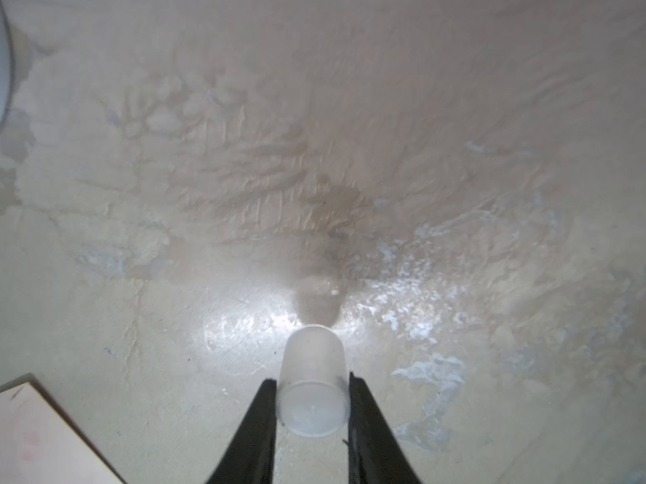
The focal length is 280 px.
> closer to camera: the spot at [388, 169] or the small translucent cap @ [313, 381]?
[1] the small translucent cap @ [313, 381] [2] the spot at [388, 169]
[1]
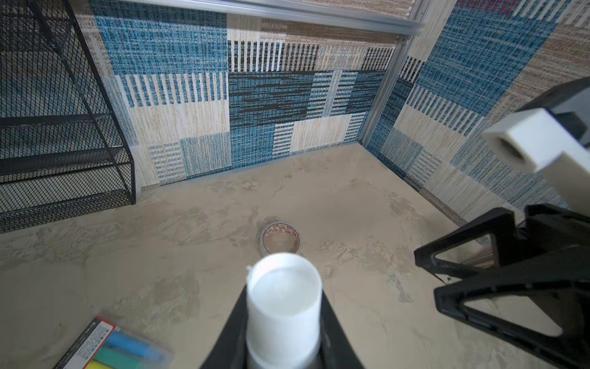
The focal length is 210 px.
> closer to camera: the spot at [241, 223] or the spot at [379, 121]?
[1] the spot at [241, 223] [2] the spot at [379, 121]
[1]
